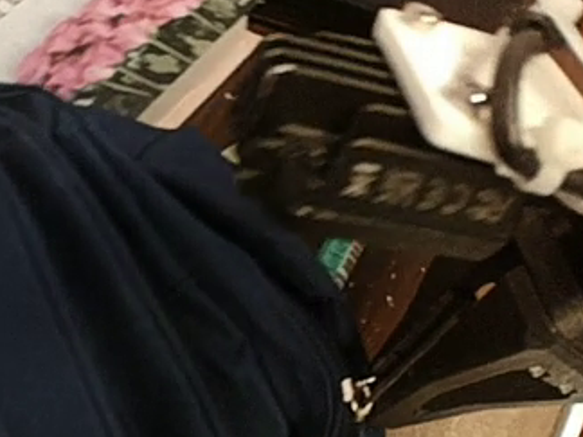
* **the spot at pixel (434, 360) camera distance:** 15.7 centimeters
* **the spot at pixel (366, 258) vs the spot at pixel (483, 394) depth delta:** 14.1 centimeters
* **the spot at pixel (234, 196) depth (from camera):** 22.0 centimeters
